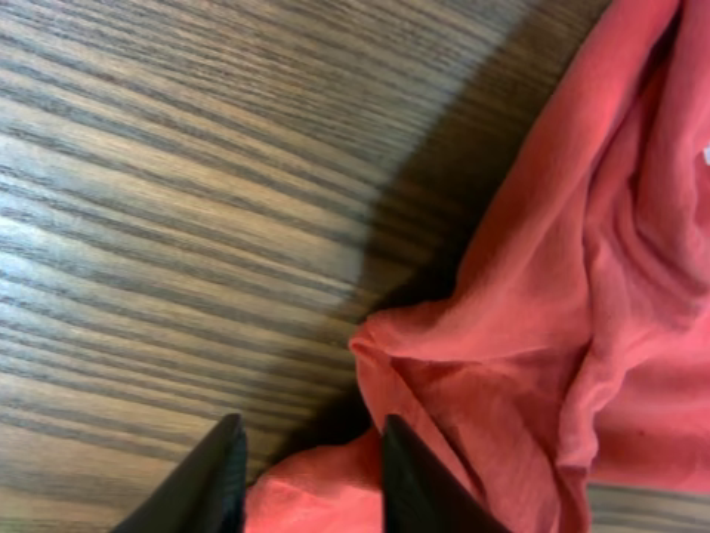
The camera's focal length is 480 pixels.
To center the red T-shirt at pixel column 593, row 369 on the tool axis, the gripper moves 87 mm right and 21 mm down.
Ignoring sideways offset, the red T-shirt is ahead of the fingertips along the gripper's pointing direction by 49 mm.
